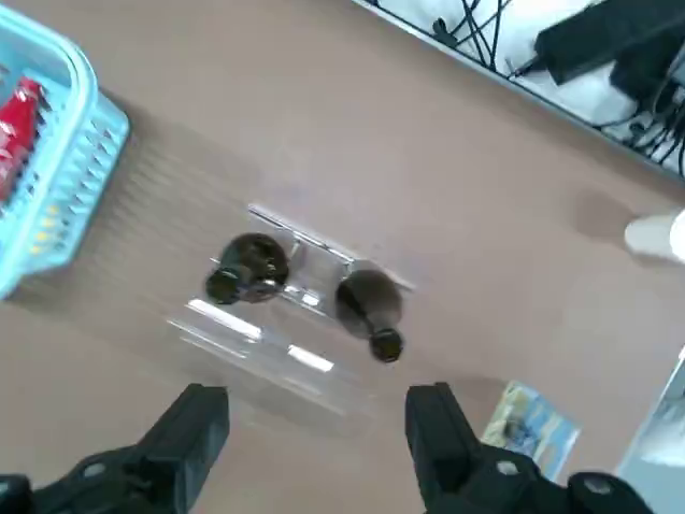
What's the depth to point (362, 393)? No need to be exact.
26 in
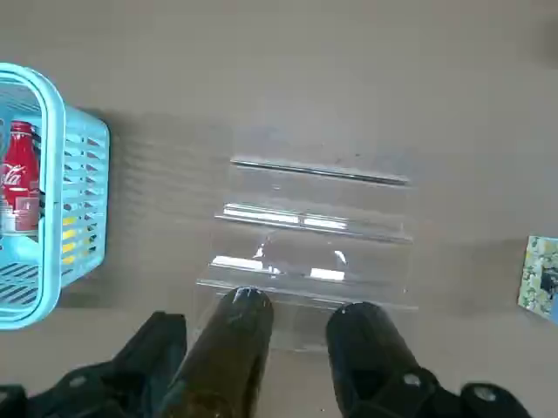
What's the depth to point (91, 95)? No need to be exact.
22 in
